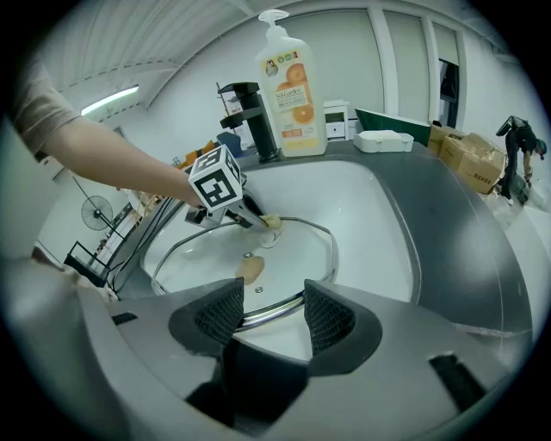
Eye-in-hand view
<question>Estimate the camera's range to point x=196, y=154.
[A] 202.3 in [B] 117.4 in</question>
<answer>B</answer>
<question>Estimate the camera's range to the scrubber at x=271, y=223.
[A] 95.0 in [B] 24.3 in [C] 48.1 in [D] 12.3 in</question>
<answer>D</answer>
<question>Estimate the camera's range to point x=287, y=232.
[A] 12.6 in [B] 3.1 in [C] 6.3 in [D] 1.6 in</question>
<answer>A</answer>
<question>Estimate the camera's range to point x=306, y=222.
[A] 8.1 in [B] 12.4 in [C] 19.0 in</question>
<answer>B</answer>
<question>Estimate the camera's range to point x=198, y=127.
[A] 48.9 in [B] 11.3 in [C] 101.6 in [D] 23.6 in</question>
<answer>C</answer>
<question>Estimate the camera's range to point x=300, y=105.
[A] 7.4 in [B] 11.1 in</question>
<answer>A</answer>
